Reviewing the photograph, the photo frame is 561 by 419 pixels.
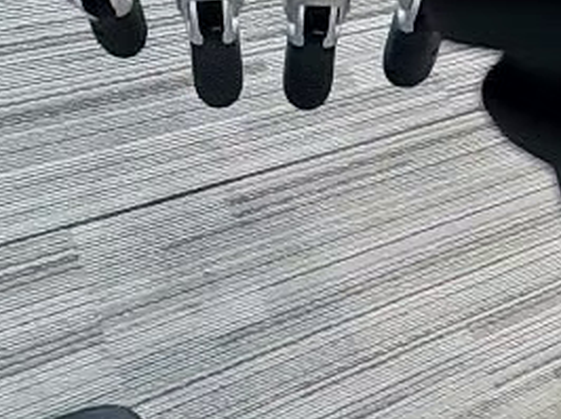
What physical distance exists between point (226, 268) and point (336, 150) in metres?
0.164

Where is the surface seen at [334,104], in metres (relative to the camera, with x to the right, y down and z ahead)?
(0.054, -0.106, 0.661)

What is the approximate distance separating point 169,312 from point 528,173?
42.9cm

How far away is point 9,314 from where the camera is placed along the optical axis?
0.538m

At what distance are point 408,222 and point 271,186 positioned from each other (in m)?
0.150

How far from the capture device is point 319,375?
1.991 feet

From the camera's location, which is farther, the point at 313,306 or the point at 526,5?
the point at 313,306

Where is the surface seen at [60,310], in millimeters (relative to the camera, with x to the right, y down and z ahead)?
(-184, 85, 549)

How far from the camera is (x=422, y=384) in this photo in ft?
2.102

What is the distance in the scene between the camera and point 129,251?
0.573 metres

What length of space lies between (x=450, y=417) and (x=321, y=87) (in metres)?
0.523

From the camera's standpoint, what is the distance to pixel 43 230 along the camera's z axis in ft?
1.824

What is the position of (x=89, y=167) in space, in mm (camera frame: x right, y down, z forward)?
(-167, -37, 576)

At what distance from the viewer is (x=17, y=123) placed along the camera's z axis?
1.853 ft

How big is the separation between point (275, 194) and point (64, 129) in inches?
7.81

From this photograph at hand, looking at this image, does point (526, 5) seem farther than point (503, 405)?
No

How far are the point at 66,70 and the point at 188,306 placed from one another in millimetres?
236

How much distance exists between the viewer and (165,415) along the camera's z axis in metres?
0.558

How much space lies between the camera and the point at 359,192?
2.143 ft

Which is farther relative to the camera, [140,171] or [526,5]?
[140,171]

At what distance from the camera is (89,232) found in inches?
22.30
